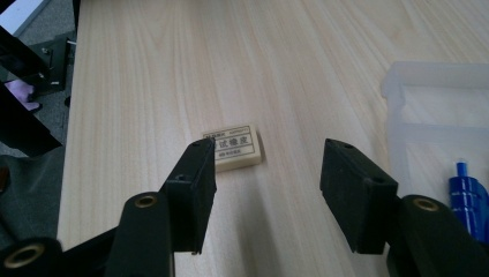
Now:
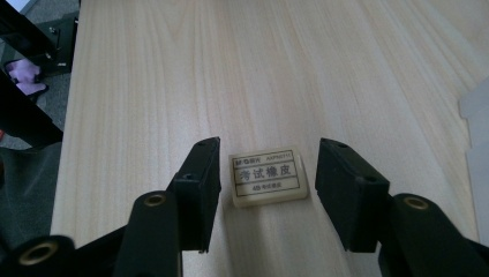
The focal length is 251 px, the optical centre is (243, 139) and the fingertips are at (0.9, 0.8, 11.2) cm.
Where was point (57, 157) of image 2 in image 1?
[59, 158]
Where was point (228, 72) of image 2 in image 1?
[202, 71]
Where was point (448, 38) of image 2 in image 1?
[374, 37]
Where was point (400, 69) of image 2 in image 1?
[338, 63]
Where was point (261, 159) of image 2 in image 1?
[225, 133]
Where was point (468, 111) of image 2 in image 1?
[386, 91]
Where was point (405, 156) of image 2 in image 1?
[339, 127]
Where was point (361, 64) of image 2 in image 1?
[307, 60]
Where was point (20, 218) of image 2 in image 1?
[26, 211]
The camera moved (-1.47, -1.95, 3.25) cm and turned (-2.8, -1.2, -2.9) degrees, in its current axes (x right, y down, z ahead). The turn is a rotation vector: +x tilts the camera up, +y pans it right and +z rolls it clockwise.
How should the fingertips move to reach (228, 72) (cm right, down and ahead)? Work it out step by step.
Match in image 1: (202, 71)
Lens distortion: small
With the camera's turn undone = (202, 71) rotated by (2.8, 1.2, 2.9) degrees = (211, 56)
Shift in x = 211 - 228 = -17 px
Pixels from centre = 211 - 243 = -32 px
Depth = (focal length * move right - pixels from centre * move ahead) / shift = (251 * (-1.47) - (-32) * 3.25) / (-17) = (-368.97 - (-104)) / (-17) = -264.97 / (-17) = 15.6 cm
Right of the camera = (x - centre x) * depth / focal length = (228 - 243) * 15.6 / 251 = -0.9 cm
Down from the camera = (y - centre y) * depth / focal length = (72 - 139) * 15.6 / 251 = -4.2 cm
Offset = (right, down, depth) - fingertips = (-0.9, -4.2, 15.6) - (0.9, 0.8, 11.2) = (-1.8, -5.0, 4.4) cm
Would closing now pinch that exact spot? no
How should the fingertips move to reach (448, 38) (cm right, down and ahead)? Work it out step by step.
Match in image 1: (374, 37)
Lens distortion: small
With the camera's turn undone = (374, 37) rotated by (2.8, 1.2, 2.9) degrees = (389, 28)
Shift in x = 389 - 448 = -59 px
Pixels from centre = 389 - 243 = 146 px
Depth = (focal length * move right - pixels from centre * move ahead) / shift = (251 * (-1.47) - 146 * 3.25) / (-59) = (-368.97 - 474.5) / (-59) = -843.47 / (-59) = 14.3 cm
Right of the camera = (x - centre x) * depth / focal length = (448 - 243) * 14.3 / 251 = 11.7 cm
Down from the camera = (y - centre y) * depth / focal length = (38 - 139) * 14.3 / 251 = -5.8 cm
Offset = (right, down, depth) - fingertips = (11.7, -5.8, 14.3) - (0.9, 0.8, 11.2) = (10.8, -6.6, 3.1) cm
Would closing now pinch that exact spot? no
